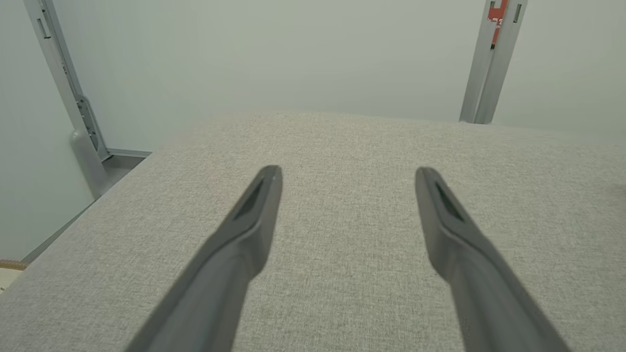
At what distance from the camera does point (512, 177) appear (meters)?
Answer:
0.325 meters from the camera.
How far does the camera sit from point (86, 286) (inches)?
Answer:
About 9.8 inches from the camera.
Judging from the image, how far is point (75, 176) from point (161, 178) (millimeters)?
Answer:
~486 millimeters
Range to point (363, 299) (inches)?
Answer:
8.8 inches or so.
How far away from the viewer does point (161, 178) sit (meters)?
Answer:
Roughly 0.363 meters from the viewpoint.
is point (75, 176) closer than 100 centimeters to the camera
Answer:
yes
